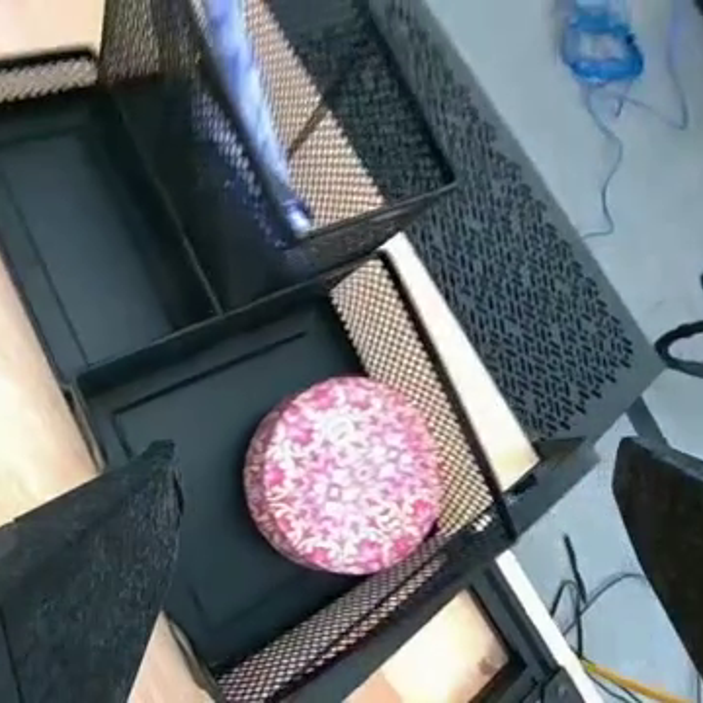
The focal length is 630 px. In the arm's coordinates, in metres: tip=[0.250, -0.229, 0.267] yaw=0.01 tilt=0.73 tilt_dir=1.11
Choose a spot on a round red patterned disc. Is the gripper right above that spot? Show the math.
Round red patterned disc: at (340, 477)
Going straight down, the gripper lands at: (269, 492)
Gap right in the image ≈ 0.023 m
Gap up in the image ≈ 0.005 m
Image right, in the arm's axes = (cos(yaw), sin(yaw)) = (cos(0.01), sin(0.01)) = (1.000, 0.010)
Image up, in the arm's axes = (-sin(yaw), cos(yaw)) = (-0.010, 1.000)
Move = gap right × image right + gap up × image up = 0.023 × (1.000, 0.010) + 0.005 × (-0.010, 1.000) = (0.023, 0.005) m
Target = tip + move = (0.250, -0.229) + (0.023, 0.005) = (0.273, -0.224) m
Distance to move = √(0.023² + 0.005²) = 0.024 m
Lined up (within 0.02 m)? 0.024 ≥ 0.02, so no
